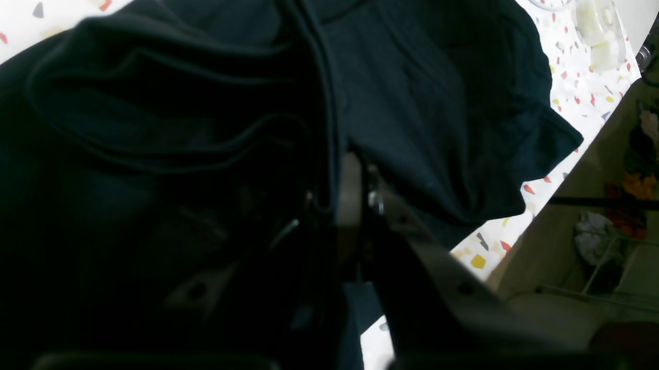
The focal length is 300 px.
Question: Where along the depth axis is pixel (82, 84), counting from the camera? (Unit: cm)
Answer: 12.3 cm

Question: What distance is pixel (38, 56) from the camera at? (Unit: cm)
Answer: 11.9 cm

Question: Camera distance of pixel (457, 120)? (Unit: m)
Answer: 0.196 m

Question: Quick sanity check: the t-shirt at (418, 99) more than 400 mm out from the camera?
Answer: no

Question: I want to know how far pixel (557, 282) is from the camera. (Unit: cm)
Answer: 135.4 cm

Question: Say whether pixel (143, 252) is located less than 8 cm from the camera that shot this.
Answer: no

